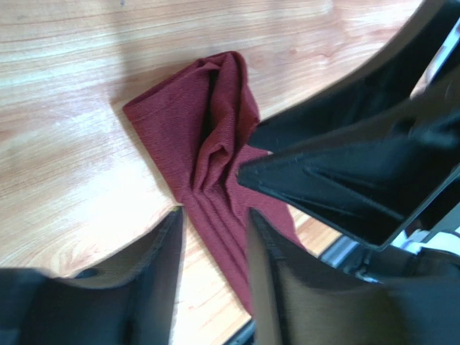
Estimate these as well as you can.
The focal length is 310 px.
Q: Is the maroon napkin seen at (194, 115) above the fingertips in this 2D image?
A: Yes.
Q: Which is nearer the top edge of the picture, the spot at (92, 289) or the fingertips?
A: The fingertips are nearer the top of the picture than the spot at (92, 289).
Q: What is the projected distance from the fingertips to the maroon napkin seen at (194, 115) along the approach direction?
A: Approx. 8.5 centimetres.
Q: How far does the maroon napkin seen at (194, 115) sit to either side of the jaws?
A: Just about 1.5 centimetres to the left.
